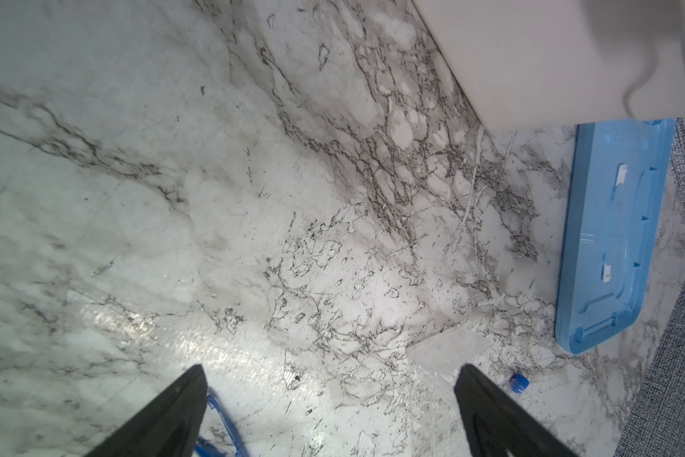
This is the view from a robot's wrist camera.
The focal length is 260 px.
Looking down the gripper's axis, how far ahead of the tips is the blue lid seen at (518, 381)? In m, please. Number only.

0.150

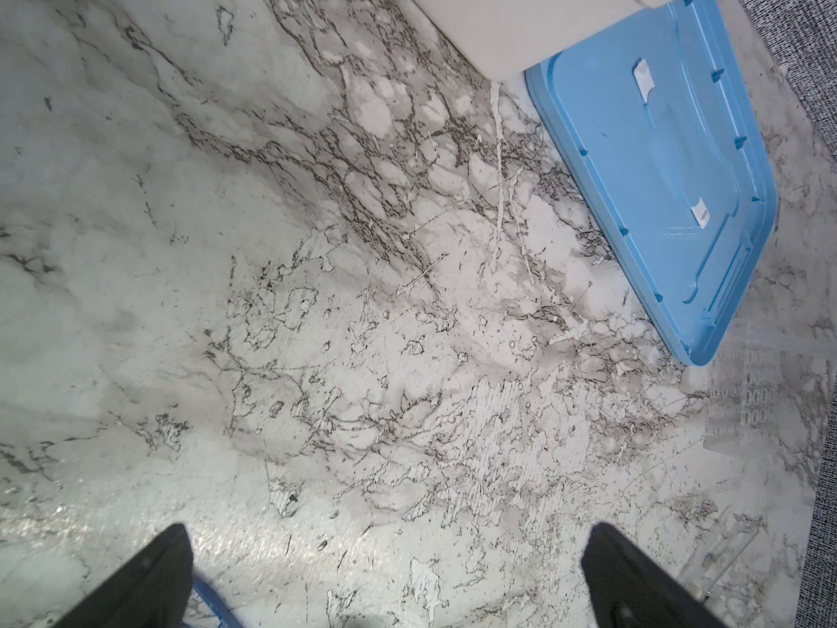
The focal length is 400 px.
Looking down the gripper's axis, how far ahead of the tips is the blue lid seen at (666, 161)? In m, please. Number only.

0.322

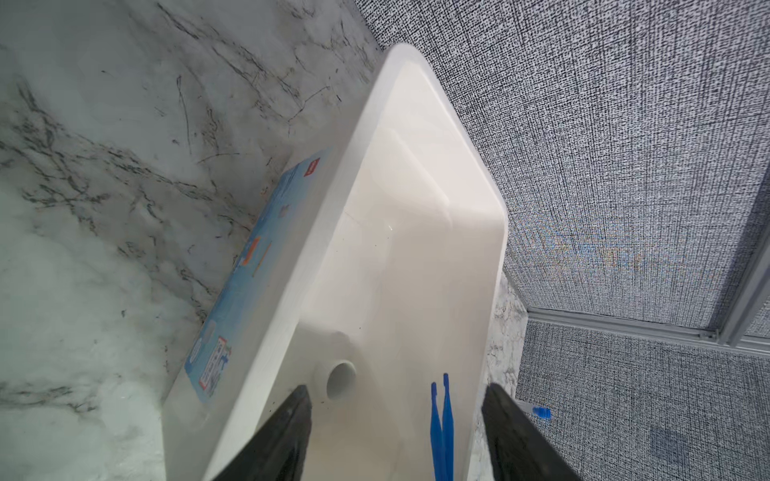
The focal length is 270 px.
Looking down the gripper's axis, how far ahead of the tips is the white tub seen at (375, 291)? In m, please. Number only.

0.268

